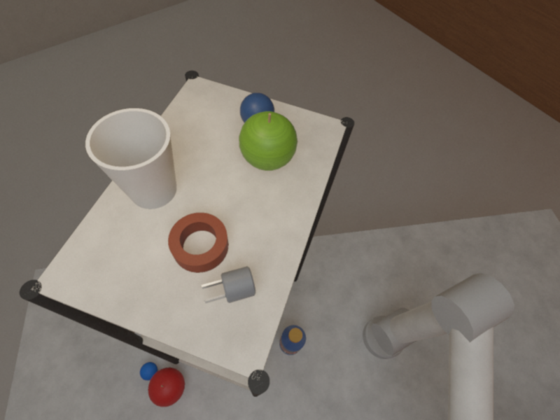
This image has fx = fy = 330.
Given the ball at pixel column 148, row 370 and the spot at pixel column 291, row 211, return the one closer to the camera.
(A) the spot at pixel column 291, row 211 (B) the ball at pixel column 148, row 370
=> A
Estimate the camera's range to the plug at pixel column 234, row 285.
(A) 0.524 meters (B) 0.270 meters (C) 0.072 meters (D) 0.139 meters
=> B
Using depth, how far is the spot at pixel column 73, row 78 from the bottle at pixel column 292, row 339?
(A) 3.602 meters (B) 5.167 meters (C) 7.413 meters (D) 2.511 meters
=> D
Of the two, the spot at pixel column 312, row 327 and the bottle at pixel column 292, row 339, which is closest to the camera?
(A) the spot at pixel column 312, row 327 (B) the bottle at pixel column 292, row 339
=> B
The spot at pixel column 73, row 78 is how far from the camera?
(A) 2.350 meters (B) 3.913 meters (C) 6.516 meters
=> A
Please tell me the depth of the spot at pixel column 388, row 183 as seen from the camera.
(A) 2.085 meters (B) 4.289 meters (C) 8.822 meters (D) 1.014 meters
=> A
